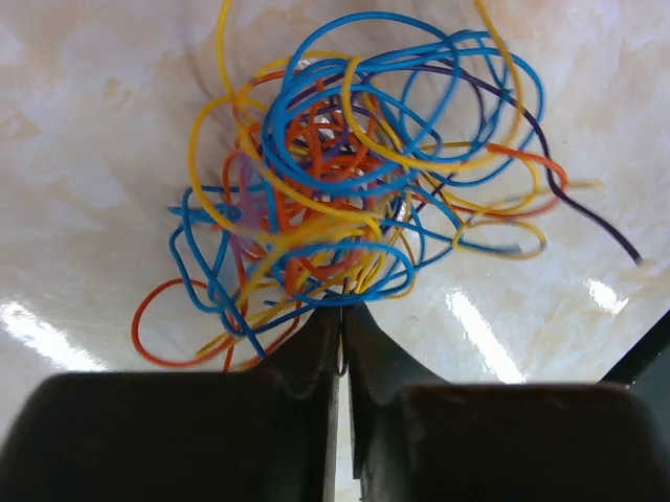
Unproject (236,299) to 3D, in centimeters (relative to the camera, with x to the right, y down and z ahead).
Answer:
(-3.9, 1.8, 15.1)

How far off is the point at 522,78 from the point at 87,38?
0.539ft

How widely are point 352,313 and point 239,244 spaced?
5.1 cm

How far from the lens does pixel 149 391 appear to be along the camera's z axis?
0.033 meters

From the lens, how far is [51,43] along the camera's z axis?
11.8cm

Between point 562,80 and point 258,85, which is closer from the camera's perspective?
point 258,85

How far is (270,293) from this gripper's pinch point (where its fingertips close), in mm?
29

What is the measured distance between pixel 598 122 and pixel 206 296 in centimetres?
19.6

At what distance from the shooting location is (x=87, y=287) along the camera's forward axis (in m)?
0.136

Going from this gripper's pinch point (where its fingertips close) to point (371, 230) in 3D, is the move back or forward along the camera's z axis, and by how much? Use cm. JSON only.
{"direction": "back", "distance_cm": 2.6}

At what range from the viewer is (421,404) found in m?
0.032

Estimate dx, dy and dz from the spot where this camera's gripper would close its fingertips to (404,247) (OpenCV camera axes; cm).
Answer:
(2.6, -2.1, 2.5)

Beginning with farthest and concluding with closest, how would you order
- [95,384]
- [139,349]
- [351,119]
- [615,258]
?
[615,258]
[139,349]
[351,119]
[95,384]

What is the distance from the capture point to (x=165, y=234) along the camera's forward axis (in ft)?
0.461

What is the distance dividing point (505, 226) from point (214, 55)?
0.141 metres

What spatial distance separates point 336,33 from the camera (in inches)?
5.69

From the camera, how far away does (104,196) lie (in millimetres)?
131

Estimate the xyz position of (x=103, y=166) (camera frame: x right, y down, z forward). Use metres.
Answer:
(-0.076, -0.027, 0.129)

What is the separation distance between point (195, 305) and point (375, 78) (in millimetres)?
108

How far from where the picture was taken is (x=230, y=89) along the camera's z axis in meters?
0.135

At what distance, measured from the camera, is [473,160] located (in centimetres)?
17.5

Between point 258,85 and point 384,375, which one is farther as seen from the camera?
point 258,85

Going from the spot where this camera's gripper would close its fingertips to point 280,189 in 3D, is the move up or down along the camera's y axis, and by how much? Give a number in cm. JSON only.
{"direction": "up", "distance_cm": 3.6}

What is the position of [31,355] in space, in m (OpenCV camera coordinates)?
(-0.102, 0.034, 0.134)

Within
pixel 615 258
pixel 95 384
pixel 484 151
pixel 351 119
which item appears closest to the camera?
pixel 95 384

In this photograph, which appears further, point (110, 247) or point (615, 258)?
point (615, 258)

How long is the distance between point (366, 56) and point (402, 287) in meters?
0.090
